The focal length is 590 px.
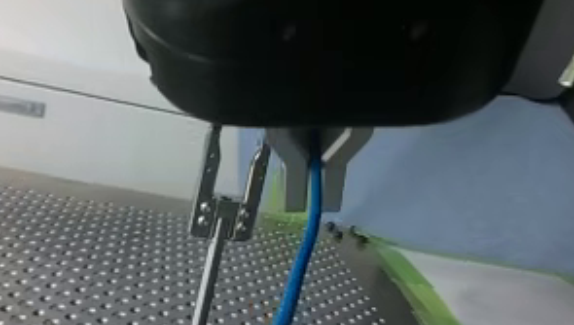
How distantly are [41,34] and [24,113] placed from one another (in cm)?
29.2

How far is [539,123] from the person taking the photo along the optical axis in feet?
3.715

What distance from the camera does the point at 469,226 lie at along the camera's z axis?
2.951ft

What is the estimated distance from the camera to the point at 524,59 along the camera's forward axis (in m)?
1.184

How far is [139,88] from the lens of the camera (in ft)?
3.867

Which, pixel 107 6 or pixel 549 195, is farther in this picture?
pixel 107 6

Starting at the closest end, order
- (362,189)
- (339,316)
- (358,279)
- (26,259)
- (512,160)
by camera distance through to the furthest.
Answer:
(26,259)
(339,316)
(358,279)
(362,189)
(512,160)

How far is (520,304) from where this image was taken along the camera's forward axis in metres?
0.625

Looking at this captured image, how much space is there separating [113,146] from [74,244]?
607 millimetres

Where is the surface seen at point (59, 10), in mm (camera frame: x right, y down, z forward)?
(-488, -325, 1263)

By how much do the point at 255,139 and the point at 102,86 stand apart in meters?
0.340

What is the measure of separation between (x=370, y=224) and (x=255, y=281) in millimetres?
399

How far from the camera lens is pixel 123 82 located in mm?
1199

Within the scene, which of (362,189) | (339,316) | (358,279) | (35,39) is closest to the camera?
(339,316)

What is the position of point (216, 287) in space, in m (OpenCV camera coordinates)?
(-0.058, 0.102, 0.481)

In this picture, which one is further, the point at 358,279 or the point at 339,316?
the point at 358,279

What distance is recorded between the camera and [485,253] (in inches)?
33.88

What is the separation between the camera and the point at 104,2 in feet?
4.169

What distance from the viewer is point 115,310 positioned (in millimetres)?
404

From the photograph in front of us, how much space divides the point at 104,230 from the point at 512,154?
761 mm

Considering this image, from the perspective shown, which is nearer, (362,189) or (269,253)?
(269,253)

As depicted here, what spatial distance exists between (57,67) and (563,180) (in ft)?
3.221

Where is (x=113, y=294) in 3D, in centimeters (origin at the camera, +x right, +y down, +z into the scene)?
(-12.6, 9.6, 42.4)
